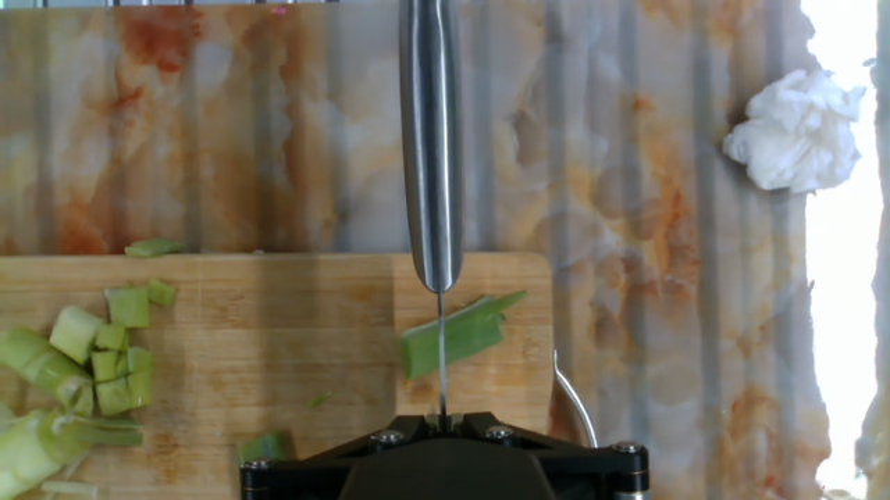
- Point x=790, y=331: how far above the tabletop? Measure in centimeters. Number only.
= 0
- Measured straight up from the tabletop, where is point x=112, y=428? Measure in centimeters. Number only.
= 4
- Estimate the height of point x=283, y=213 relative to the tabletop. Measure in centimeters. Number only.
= 0
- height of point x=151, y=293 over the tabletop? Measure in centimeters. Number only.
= 2
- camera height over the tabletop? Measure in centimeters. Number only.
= 35
